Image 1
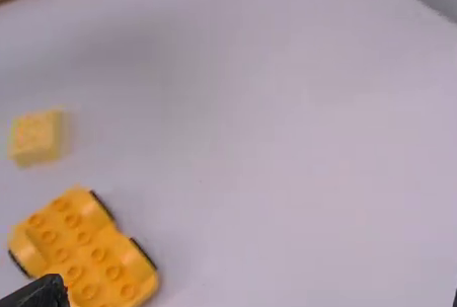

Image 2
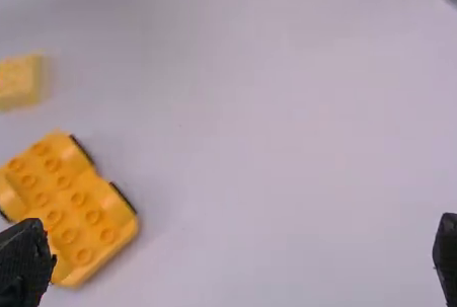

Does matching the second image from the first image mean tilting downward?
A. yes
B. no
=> A
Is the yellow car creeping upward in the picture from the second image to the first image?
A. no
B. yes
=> A
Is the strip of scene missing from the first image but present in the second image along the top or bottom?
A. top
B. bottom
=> B
